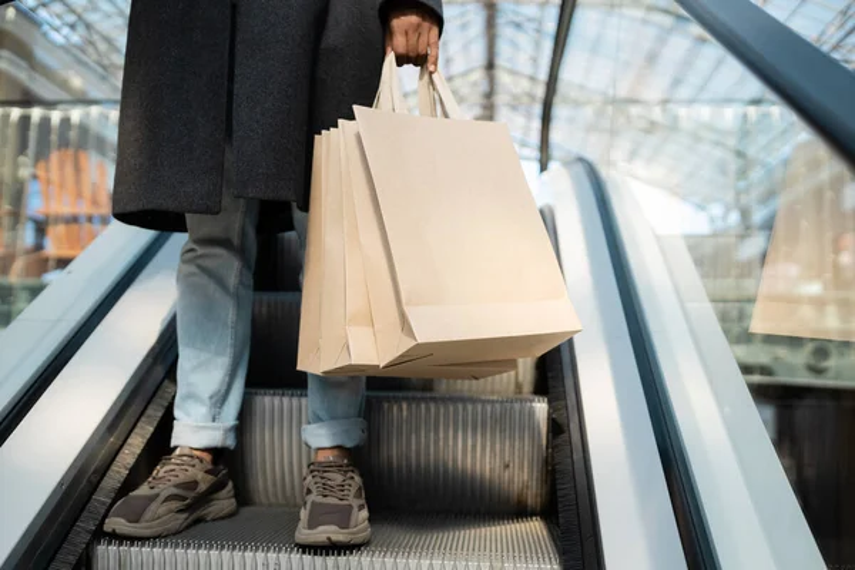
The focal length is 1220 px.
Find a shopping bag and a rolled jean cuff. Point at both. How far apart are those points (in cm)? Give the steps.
Shopping bag: at (453, 241), depth ≈ 173.0 cm
Rolled jean cuff: at (335, 433), depth ≈ 200.5 cm
Difference across the image ≈ 35.9 cm
Depth difference = 200.5 - 173.0 = 27.5 cm
Distance = √(difference across the image² + depth difference²) = √(35.9² + 27.5²) = 45.2 cm
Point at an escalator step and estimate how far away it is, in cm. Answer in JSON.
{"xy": [411, 453], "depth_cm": 218.1}
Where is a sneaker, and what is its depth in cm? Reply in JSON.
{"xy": [174, 498], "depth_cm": 192.4}
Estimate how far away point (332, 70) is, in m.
1.965
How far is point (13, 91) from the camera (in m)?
2.579
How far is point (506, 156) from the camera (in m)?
1.838
